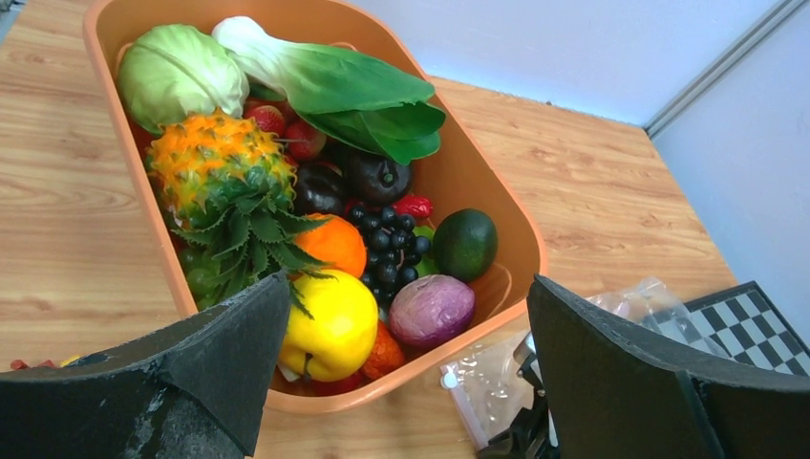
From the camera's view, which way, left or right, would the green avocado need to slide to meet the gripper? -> left
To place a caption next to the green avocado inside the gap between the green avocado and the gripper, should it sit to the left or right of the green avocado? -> left
